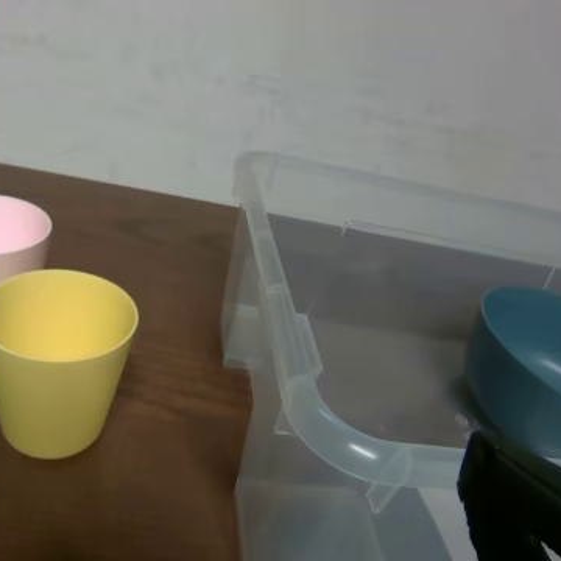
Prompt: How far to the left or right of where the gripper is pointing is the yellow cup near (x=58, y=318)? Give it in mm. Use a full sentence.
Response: Lining my fingers up with the yellow cup near (x=58, y=318) takes a sideways move of 87 mm to the left.

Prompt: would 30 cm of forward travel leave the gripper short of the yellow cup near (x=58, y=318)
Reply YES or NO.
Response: NO

